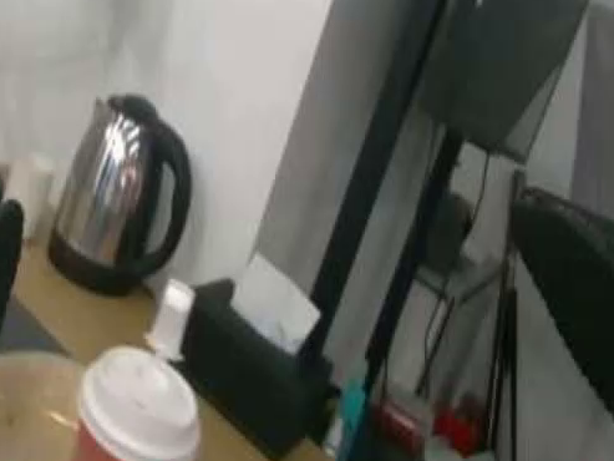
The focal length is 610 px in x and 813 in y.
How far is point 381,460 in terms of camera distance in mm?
1429

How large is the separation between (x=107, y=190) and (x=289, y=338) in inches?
13.03

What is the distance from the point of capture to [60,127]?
115.2 cm

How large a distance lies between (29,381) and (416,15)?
2.319 feet

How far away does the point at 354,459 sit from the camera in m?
1.37

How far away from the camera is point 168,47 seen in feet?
3.39

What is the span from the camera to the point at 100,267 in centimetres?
94.7

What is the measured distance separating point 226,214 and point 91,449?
2.018 feet

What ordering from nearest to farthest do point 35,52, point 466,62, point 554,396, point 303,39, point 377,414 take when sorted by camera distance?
point 466,62, point 303,39, point 35,52, point 377,414, point 554,396

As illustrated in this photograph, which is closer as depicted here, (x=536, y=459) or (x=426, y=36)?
(x=426, y=36)

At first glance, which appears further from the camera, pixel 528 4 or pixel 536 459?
pixel 536 459

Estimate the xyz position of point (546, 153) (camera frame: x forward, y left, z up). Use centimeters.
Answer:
(292.0, -107.2, 27.3)

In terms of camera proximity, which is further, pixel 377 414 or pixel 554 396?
pixel 554 396

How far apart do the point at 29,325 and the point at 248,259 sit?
0.35 meters

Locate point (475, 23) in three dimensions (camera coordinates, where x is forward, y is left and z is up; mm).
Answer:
(778, -207, 197)

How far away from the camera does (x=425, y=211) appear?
59.61 inches

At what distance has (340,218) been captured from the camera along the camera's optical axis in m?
1.04

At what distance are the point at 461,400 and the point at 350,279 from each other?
2.40 meters

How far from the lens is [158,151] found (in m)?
0.95

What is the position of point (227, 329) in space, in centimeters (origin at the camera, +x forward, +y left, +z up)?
(86.1, 11.5, -10.3)

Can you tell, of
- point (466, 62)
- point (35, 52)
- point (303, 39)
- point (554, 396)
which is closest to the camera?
point (466, 62)

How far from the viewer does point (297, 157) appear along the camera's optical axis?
0.99m

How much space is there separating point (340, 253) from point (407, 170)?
369 mm
